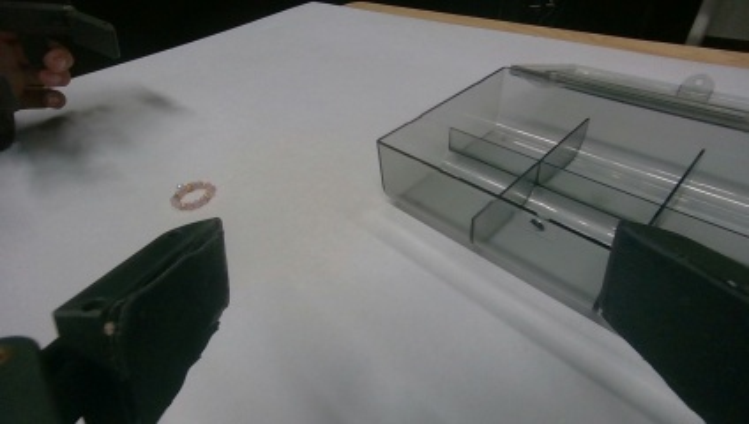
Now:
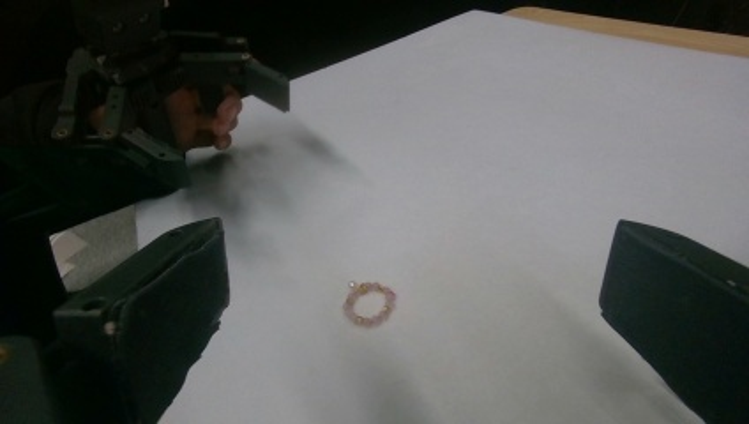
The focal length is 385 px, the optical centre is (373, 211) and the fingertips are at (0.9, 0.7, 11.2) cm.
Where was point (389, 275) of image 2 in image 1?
[213, 176]
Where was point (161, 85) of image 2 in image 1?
out of view
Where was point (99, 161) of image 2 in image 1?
out of view
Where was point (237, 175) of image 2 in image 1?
[77, 129]
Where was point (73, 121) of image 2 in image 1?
out of view
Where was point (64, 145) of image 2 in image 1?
out of view
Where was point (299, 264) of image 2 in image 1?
[135, 179]
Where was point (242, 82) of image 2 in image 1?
[67, 32]
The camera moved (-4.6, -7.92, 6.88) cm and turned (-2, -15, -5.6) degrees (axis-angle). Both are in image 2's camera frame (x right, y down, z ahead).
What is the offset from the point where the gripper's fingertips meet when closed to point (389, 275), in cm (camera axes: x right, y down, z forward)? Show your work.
Same point in image 1: (213, 176)
Lens distortion: small
Without the rotation = (213, 176) rotated by (2, 15, 5.6) degrees = (326, 155)
Parallax in y = 155 - 275 = -120 px
Pixels from centre = 155 - 211 = -56 px
Depth = (focal length × move down - pixels from centre × move ahead) / parallax = (385 × (-7.92) - (-56) × 6.88) / (-120) = (-3049.2 - (-385.28)) / (-120) = -2663.92 / (-120) = 22.2 cm
Right of the camera = (x - centre x) × depth / focal length = (389 - 373) × 22.2 / 385 = 0.9 cm
Down from the camera = (y - centre y) × depth / focal length = (275 - 211) × 22.2 / 385 = 3.7 cm
From the fingertips = (right, down, depth) - fingertips = (0.9, 3.7, 22.2) - (0.9, 0.7, 11.2) = (0.0, 3.0, 11.0) cm
Between the fingers? no
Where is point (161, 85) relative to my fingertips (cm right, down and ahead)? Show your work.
Same point in image 1: out of view, so can't triangulate
Depth ≈ 25.7 cm
Right of the camera ≈ -14.3 cm
Down from the camera ≈ -8.5 cm
From the fingertips = (right, down, depth) - fingertips = (-14.3, -8.5, 25.7) - (0.9, 0.7, 11.2) = (-15.2, -9.2, 14.5) cm
Between the fingers? no
